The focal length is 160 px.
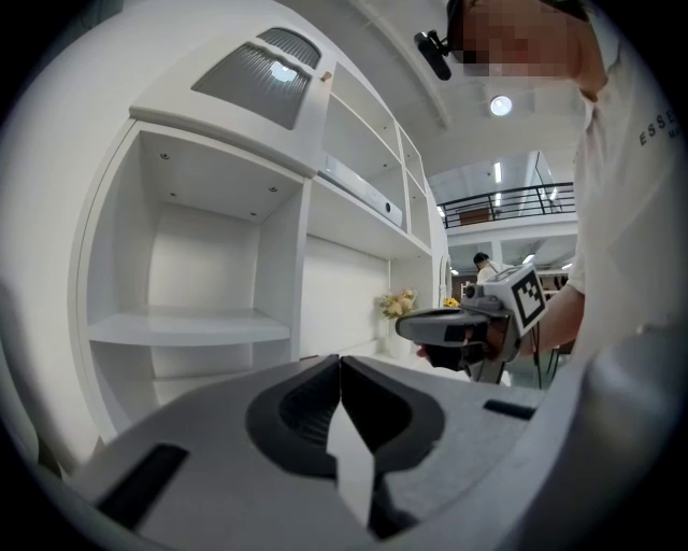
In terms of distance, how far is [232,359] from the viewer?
13.82 inches

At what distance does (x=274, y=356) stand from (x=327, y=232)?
39.7 centimetres

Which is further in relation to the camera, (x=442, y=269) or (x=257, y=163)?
(x=442, y=269)

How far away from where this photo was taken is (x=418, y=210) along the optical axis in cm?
79.9

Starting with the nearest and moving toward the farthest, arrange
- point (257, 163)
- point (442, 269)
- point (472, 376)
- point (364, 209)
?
point (472, 376) → point (257, 163) → point (364, 209) → point (442, 269)

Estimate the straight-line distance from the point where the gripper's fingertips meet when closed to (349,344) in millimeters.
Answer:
596

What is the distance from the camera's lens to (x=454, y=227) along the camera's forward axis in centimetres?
380.3

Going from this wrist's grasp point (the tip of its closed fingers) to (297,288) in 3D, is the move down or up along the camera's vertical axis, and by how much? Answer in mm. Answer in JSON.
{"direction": "up", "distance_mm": 31}

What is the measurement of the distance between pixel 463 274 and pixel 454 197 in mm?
2598

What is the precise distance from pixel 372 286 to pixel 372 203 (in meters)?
0.481

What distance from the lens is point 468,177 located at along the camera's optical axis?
3.818 m

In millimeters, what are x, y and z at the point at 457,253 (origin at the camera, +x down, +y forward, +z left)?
(-607, 4205, -3353)

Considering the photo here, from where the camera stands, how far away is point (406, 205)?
553 millimetres

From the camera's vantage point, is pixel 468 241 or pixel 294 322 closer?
pixel 294 322

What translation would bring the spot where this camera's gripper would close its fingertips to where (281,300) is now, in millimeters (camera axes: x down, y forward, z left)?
(-9, 144, 112)

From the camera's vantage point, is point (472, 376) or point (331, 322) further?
point (331, 322)

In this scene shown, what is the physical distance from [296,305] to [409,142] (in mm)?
1019

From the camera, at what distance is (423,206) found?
0.782m

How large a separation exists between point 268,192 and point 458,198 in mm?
5800

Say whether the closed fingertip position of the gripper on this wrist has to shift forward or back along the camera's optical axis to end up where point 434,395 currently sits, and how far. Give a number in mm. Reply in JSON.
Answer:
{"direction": "back", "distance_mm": 60}

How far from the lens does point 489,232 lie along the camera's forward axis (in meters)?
3.154

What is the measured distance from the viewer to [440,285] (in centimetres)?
179.6

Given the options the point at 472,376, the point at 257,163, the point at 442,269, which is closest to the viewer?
the point at 472,376

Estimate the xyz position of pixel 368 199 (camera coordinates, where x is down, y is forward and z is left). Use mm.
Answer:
(-177, 363, -57)

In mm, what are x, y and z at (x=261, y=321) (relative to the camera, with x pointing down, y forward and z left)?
(78, 243, 135)

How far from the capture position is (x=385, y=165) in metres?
0.578

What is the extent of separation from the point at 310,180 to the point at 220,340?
274mm
